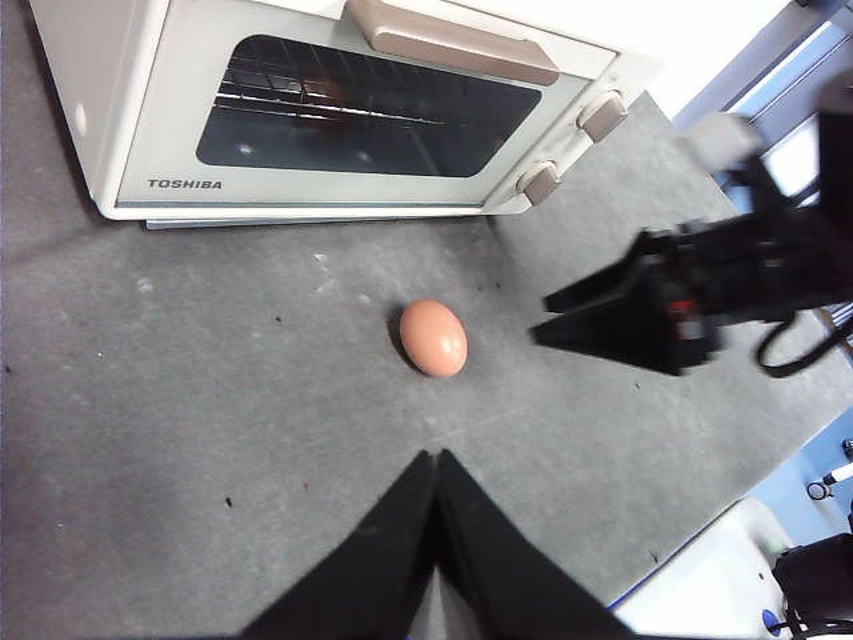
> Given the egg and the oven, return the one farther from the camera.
the egg
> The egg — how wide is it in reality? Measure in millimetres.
49 mm
